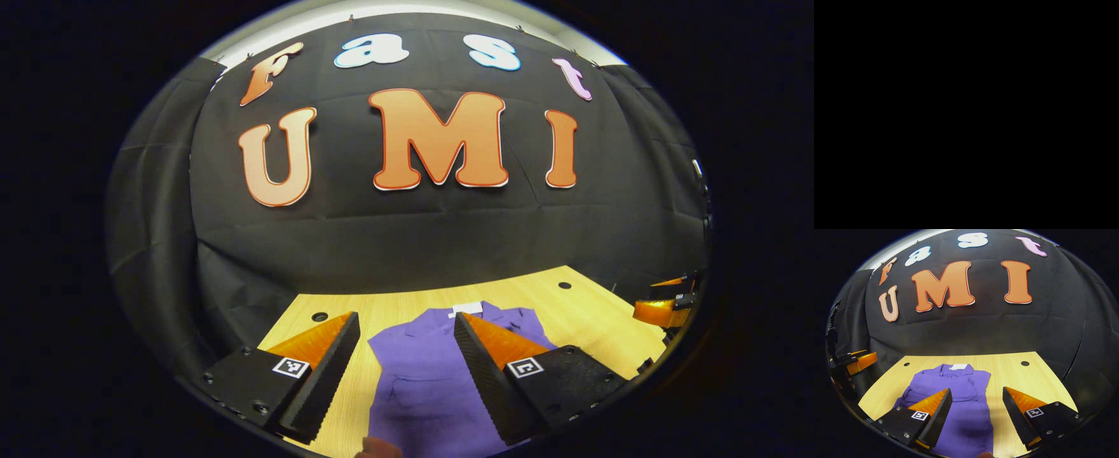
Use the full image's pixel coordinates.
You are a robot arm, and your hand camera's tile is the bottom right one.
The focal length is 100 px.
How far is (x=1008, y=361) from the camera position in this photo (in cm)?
60.3

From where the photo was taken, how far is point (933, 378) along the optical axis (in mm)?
489

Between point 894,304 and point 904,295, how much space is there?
0.120m

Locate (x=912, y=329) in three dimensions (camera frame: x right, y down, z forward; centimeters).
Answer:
(-38.4, -11.0, 64.9)

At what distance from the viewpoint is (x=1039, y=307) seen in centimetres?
44.9

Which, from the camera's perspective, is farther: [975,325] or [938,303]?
[975,325]

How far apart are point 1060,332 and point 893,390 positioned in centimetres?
113.8

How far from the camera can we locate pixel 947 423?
0.234m

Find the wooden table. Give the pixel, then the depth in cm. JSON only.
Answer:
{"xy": [1023, 378], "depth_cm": 41.8}

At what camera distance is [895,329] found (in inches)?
26.00

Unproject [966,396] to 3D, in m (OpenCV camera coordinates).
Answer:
(-0.005, 0.236, 0.356)

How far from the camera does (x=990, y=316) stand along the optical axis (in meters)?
0.534

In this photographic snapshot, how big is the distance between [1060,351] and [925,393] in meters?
0.928

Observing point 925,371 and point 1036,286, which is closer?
point 1036,286

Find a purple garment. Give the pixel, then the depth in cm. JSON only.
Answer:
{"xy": [963, 406], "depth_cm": 30.8}

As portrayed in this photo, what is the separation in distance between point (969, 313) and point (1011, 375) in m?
0.432

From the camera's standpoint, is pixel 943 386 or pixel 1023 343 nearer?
pixel 943 386

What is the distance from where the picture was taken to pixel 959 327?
0.602 m

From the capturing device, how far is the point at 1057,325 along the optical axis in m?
0.482
